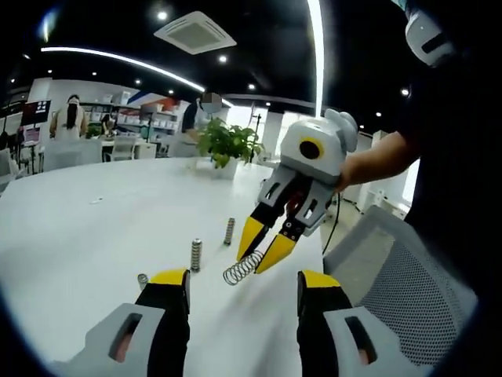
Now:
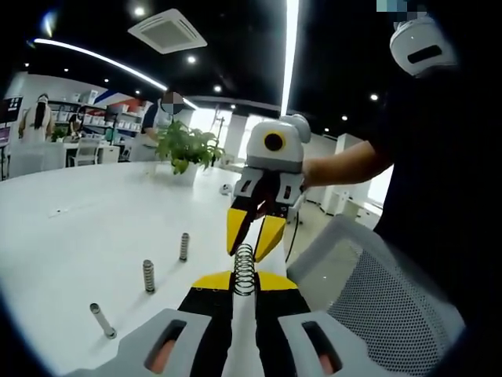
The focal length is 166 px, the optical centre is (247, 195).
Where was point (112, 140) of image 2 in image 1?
[148, 138]
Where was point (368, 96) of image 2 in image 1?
[400, 92]
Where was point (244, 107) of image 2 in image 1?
[279, 105]
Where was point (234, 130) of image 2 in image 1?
[270, 127]
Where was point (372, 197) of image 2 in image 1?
[406, 198]
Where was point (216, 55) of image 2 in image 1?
[247, 54]
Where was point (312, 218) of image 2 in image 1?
[348, 217]
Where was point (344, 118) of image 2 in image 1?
[378, 114]
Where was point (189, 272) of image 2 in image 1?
[231, 255]
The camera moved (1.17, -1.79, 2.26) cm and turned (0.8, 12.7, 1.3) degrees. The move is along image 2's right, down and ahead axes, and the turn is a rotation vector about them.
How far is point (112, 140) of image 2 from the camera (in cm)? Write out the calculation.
In image 1: (148, 138)
Lens distortion: too large to triangulate
Estimated depth ≈ 266.5 cm
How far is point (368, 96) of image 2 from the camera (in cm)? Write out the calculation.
In image 1: (400, 92)
Lens distortion: too large to triangulate
Estimated depth ≈ 230.3 cm
